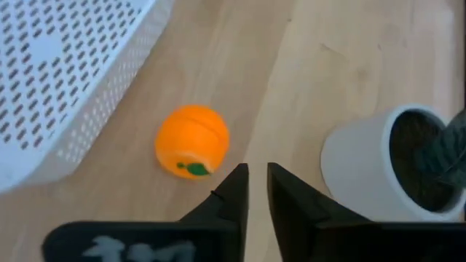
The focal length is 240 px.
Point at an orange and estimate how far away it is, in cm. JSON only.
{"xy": [191, 142], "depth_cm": 15.6}
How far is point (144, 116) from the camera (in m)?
0.195
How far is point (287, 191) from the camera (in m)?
0.074
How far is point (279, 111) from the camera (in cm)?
23.7
